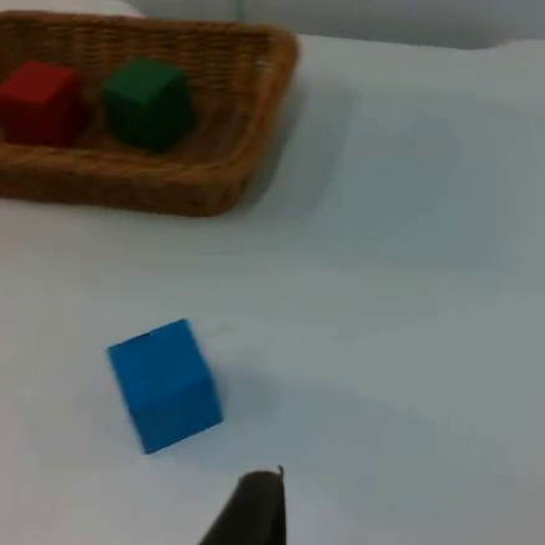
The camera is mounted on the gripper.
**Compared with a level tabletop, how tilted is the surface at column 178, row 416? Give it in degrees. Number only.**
89

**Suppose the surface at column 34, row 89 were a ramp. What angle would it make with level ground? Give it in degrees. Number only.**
1

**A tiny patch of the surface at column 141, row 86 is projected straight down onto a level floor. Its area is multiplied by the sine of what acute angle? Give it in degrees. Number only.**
89

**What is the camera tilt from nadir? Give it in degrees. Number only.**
44

